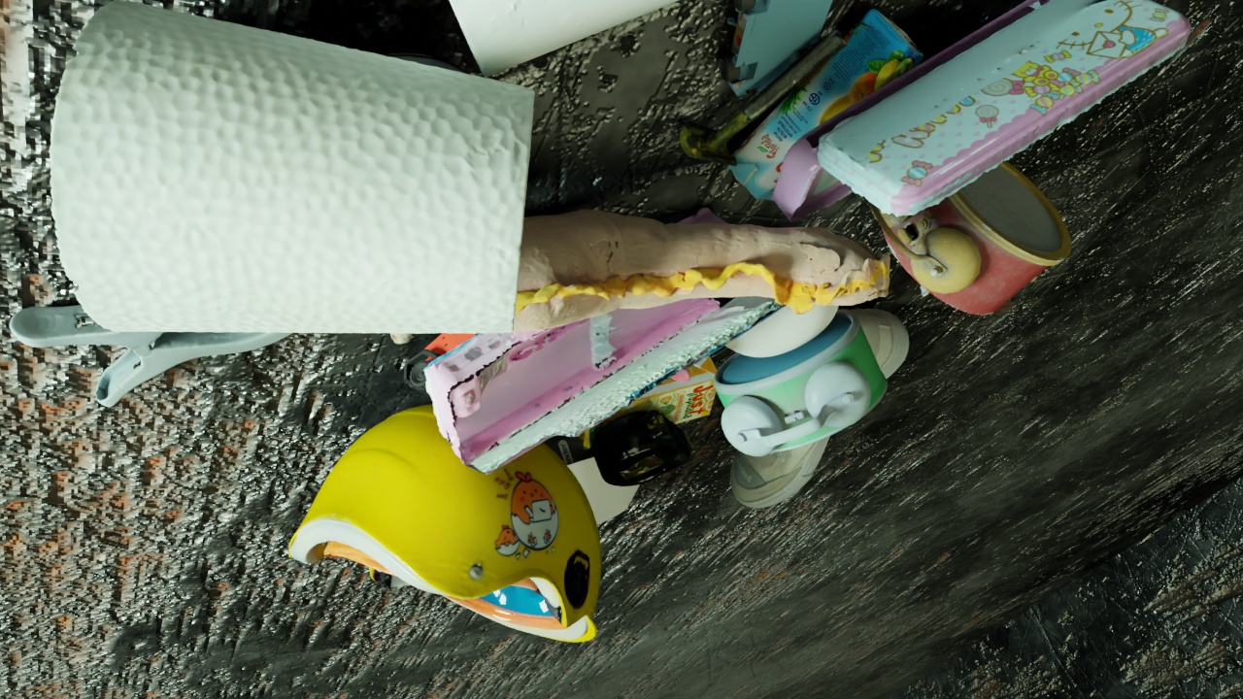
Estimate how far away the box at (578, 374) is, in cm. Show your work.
Edge pixels: (445, 437), (771, 300)
Physical span ~ 22.7 cm
Apparent span = sqrt((771 - 445)**2 + (437 - 300)**2) = 354 px
Focal length ~ 890 px
Depth = focal length * physical span / apparent span = 890 * 22.7 / 354 = 57.1 cm
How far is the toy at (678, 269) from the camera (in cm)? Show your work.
Edge pixels: (517, 291), (886, 259)
Physical span ~ 20.6 cm
Apparent span = sqrt((886 - 517)**2 + (291 - 259)**2) = 370 px
Depth = focal length * physical span / apparent span = 890 * 20.6 / 370 = 49.6 cm
